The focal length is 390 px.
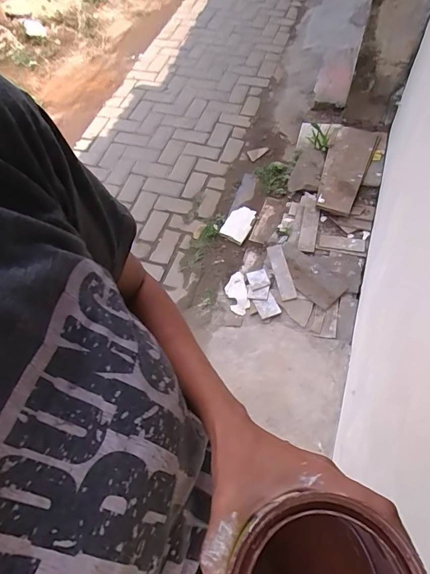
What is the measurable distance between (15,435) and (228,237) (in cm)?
173.8

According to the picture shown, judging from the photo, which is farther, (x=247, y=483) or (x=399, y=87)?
(x=399, y=87)

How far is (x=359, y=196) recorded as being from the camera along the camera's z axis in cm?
185.3

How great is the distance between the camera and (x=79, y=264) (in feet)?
0.743

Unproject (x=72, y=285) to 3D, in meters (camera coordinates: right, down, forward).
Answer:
(-0.078, 0.000, 0.217)

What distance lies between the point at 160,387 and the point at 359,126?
225.2 cm

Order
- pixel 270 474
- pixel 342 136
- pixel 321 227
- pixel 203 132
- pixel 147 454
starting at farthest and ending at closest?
pixel 203 132 → pixel 342 136 → pixel 321 227 → pixel 270 474 → pixel 147 454

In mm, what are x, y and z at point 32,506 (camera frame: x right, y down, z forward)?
(-87, 105, 186)

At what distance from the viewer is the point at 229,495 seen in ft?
0.783

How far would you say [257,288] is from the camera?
168.7cm

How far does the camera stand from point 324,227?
1815mm

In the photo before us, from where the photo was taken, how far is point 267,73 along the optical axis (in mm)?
2603

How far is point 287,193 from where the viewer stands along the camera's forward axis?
6.600 ft

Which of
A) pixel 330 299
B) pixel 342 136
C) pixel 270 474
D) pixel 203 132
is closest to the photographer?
pixel 270 474

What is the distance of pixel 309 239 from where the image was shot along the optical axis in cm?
177.1

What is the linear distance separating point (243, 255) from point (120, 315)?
1632 mm

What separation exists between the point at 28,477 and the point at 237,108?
2554 mm

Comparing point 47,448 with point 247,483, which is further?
point 247,483

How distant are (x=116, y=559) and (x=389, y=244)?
1.734 meters

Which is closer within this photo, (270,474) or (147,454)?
(147,454)

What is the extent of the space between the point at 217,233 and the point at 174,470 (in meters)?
1.683

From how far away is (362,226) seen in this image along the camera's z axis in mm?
1766

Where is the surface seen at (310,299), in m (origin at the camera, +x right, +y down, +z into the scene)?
(0.404, 0.055, 1.612)
